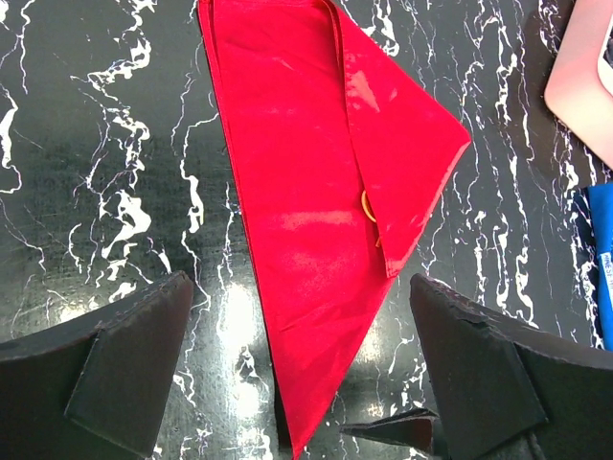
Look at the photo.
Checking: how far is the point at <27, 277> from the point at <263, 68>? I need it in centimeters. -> 28.4 cm.
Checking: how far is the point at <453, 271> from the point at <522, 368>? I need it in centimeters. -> 39.8 cm.
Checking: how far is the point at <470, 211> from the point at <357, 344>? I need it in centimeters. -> 22.9 cm.
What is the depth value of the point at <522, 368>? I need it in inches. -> 3.0 in.
